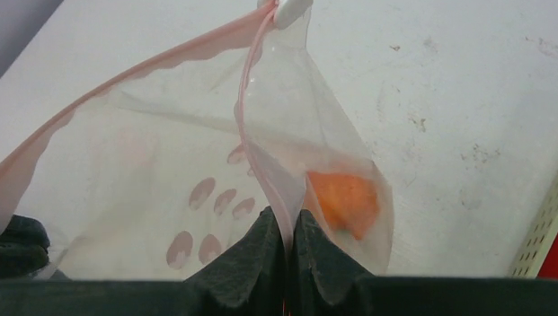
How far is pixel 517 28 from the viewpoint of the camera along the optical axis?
1.374 feet

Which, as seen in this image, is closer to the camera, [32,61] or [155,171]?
[155,171]

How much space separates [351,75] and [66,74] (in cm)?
37.5

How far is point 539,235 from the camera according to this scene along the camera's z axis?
313 mm

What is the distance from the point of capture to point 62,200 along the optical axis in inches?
17.90

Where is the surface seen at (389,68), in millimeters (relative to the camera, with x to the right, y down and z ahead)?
(125, -100, 436)

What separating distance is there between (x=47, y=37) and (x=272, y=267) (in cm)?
59.7

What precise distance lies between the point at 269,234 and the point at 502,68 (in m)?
0.405

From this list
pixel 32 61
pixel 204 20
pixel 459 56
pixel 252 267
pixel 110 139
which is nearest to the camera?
pixel 252 267

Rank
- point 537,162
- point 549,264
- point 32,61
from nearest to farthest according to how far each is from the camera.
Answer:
1. point 549,264
2. point 537,162
3. point 32,61

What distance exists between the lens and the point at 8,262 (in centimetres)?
12.6

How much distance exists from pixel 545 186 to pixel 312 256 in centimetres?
37.2

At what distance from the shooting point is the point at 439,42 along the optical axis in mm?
433

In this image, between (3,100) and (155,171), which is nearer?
(155,171)

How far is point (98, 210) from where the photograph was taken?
0.435m

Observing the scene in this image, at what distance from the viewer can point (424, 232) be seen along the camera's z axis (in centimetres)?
37.7

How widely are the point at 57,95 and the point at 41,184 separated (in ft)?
0.408

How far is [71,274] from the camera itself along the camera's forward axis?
1.388 feet

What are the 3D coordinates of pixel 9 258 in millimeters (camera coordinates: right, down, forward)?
(-86, 32, 126)

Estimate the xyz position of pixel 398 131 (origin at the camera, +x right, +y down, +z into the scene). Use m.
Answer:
(0.128, -0.028, 0.412)

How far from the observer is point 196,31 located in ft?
1.658

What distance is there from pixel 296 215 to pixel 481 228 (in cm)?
31.2

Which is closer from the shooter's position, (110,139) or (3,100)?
(110,139)
